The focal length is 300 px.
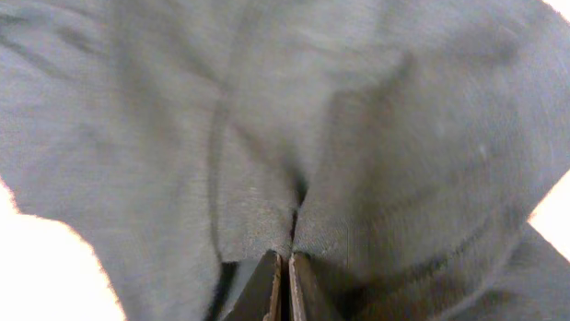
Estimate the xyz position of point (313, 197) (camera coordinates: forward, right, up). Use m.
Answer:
(0.121, 0.012, -0.015)

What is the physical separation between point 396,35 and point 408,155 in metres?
0.053

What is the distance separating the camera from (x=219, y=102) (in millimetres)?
141

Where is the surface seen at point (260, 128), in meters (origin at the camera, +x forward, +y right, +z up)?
(0.134, -0.011, 0.014)

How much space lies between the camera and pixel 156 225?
5.36 inches

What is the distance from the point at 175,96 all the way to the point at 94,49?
5.6cm

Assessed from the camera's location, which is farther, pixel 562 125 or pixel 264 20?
pixel 264 20

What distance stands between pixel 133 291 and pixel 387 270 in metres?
0.110

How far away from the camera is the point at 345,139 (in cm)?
12.5

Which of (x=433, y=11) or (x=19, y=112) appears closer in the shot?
(x=433, y=11)

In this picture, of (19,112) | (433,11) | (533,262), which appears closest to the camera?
(533,262)

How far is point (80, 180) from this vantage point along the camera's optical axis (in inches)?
5.73

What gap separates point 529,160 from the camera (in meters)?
0.114

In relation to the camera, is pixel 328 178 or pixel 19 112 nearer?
pixel 328 178

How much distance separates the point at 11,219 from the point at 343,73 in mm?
183

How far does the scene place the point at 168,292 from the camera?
5.03 inches

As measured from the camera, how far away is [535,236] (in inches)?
4.42

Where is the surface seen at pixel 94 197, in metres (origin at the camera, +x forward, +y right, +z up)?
(0.144, -0.092, -0.018)

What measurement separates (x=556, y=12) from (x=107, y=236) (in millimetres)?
222

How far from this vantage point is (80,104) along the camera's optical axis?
0.151 meters

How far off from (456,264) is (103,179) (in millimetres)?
159

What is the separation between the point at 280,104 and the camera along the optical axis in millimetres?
134

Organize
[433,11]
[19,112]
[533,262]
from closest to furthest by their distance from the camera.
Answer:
[533,262] < [433,11] < [19,112]
